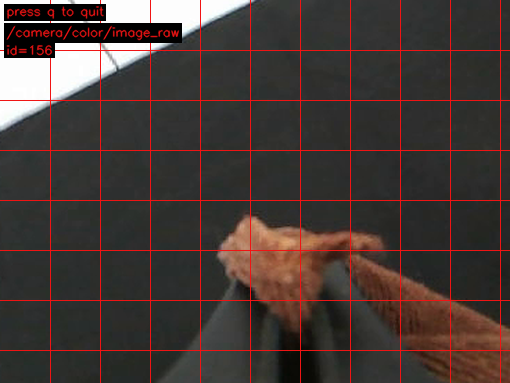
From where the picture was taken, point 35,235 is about 80.1 centimetres away.
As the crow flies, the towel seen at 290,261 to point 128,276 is 61.4 centimetres.
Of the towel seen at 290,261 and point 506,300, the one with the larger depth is point 506,300.
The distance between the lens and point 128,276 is 70.4 centimetres.
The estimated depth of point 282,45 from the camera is 85.0 centimetres.
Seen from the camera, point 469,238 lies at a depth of 58.0 centimetres.
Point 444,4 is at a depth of 78.0 centimetres.
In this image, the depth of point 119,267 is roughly 71.7 centimetres.
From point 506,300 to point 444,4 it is 39.0 centimetres.
